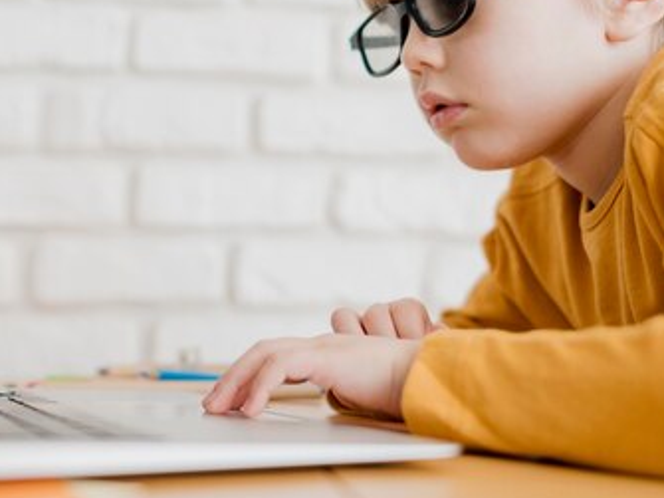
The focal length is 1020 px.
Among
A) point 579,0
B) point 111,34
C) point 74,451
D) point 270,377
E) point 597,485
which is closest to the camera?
point 74,451

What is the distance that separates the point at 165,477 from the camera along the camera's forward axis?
47 cm

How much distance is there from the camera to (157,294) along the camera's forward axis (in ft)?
4.40

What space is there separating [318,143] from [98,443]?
983 millimetres

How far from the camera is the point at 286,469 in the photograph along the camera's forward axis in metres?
0.51

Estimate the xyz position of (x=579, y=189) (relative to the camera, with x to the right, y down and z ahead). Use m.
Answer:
(0.23, -0.06, 0.96)

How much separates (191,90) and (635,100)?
0.80 meters

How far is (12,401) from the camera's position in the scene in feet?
2.35

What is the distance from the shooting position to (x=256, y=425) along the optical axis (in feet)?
1.95

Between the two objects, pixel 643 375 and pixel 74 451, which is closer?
pixel 74 451

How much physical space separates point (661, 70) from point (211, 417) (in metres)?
0.37

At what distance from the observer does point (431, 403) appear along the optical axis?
1.90 ft

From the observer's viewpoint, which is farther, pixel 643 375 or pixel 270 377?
pixel 270 377

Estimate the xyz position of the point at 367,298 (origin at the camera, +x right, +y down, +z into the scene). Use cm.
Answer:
(5, 7, 137)

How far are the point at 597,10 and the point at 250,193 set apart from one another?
62 centimetres

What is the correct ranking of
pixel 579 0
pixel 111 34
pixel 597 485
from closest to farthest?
pixel 597 485
pixel 579 0
pixel 111 34

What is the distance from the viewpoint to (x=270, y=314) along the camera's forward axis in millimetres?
1363

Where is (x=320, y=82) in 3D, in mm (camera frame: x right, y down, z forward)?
(-16, -226, 1379)

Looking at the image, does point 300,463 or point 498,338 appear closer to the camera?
point 300,463

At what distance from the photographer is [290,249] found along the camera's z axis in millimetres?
1367

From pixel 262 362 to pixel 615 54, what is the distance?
0.43 metres

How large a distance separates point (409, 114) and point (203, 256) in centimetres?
34

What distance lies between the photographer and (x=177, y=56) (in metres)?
1.37
